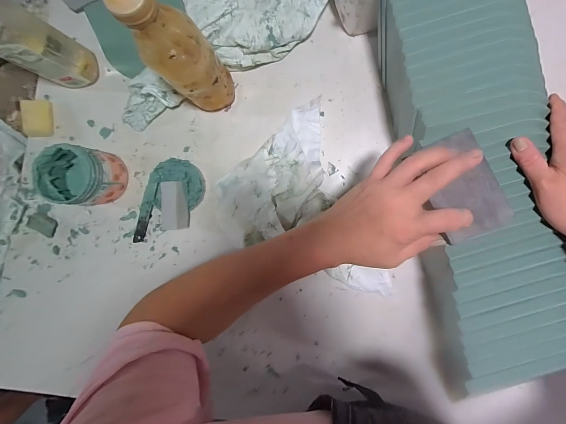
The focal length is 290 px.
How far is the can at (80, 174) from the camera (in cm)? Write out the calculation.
Edges: (32, 172), (128, 178)
Actual size ≈ 13.7 cm
Size in pixels = √((128 - 32)² + (178 - 172)²) = 96 px
Depth = focal length · actual size / size in pixels = 290 · 13.7 / 96 = 41.4 cm
